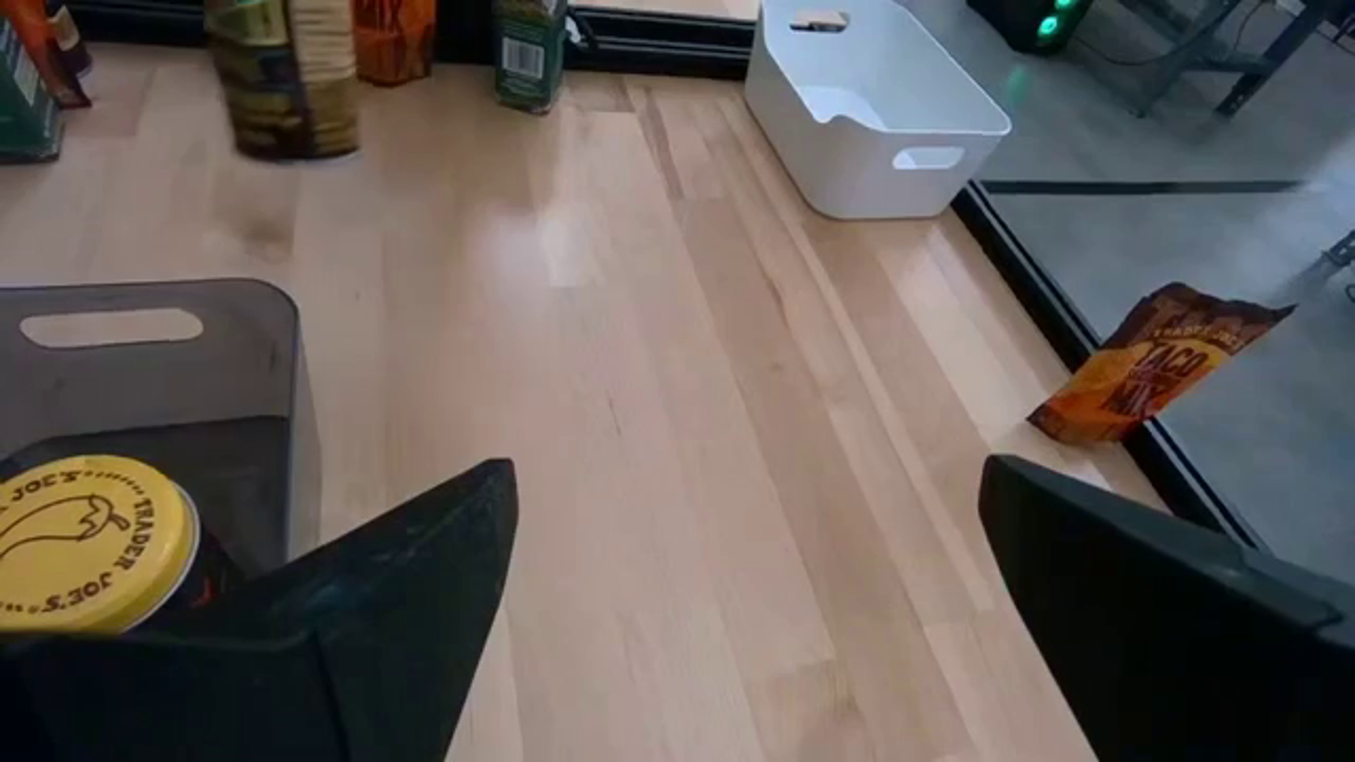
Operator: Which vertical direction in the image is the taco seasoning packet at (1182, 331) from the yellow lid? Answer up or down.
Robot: up
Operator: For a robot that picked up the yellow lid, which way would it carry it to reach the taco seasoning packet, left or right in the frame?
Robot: right
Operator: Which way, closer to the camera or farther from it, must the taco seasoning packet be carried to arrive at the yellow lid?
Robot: closer
